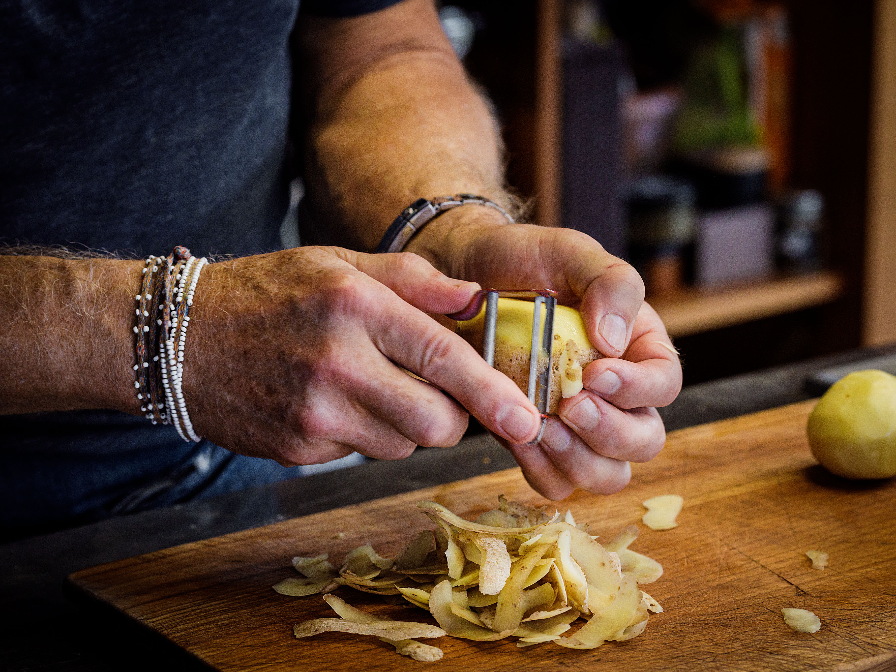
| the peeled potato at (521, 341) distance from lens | 22.8 inches |
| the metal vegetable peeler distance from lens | 22.4 inches |
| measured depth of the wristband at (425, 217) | 26.9 inches |
